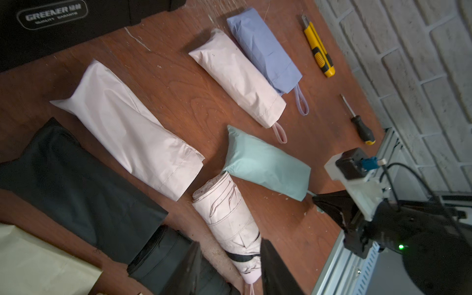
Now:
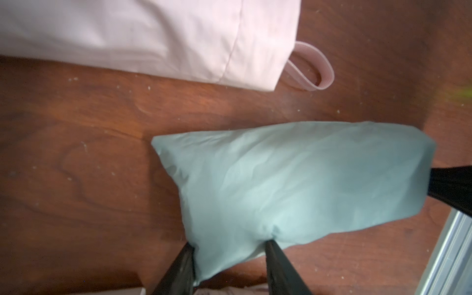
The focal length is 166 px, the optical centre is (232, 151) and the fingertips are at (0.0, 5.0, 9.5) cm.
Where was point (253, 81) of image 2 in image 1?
[265, 124]
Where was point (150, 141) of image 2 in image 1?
[226, 125]
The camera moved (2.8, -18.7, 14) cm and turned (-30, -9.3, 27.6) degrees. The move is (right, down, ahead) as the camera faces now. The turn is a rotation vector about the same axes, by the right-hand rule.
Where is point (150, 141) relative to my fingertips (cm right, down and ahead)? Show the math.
In image 1: (226, 125)
Lens distortion: small
Without the rotation = (226, 125) rotated by (30, 9.3, -27.6) degrees = (215, 22)
Shift in y = 22 - 141 = -119 px
Pixels from centre = 22 - 151 = -129 px
Depth = (focal length · move down - pixels from centre · move ahead) / shift = (166 · (-18.7) - (-129) · 14) / (-119) = (-3104.2 - (-1806)) / (-119) = -1298.2 / (-119) = 10.9 cm
Right of the camera = (x - centre x) · depth / focal length = (150 - 232) · 10.9 / 166 = -5.4 cm
Down from the camera = (y - centre y) · depth / focal length = (141 - 151) · 10.9 / 166 = -0.7 cm
From the fingertips = (right, down, depth) - fingertips = (-5.4, -0.7, 10.9) - (0.0, 5.0, 9.5) = (-5.4, -5.7, 1.4) cm
If I closed now, would that point be between the fingertips? no
